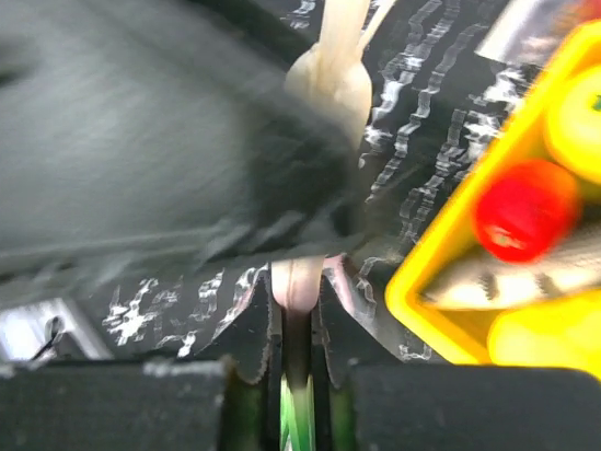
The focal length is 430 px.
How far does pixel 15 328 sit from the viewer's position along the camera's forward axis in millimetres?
668

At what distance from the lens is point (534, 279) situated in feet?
0.943

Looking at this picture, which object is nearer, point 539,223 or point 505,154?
point 539,223

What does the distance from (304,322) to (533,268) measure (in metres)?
0.242

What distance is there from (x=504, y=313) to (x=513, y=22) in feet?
0.697

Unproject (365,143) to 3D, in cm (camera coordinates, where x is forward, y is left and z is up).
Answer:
(42.2, -6.4, 8.0)

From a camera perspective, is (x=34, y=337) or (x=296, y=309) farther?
(x=34, y=337)

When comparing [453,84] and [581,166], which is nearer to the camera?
[581,166]

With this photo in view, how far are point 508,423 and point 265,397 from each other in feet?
0.159

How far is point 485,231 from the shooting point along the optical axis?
0.266 m

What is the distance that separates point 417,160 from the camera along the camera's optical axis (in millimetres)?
393

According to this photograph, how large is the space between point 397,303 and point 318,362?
0.241m

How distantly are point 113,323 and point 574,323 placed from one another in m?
0.519

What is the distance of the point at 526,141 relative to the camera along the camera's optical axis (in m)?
0.301

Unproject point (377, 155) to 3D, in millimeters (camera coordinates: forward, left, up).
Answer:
(414, -74, 67)

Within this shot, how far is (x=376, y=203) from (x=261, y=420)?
1.162 feet

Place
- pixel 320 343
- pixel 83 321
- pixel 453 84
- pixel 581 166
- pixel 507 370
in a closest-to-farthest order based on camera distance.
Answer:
1. pixel 507 370
2. pixel 320 343
3. pixel 581 166
4. pixel 453 84
5. pixel 83 321

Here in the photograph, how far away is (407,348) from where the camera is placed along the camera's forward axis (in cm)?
37.0

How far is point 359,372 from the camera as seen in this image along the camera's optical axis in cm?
4.0

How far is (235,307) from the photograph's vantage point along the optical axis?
1.536 feet

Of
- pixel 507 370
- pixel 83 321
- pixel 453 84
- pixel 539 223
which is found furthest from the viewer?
pixel 83 321

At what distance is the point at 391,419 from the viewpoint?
0.037 metres

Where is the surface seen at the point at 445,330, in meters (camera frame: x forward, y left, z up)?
(0.311, -0.105, -0.076)
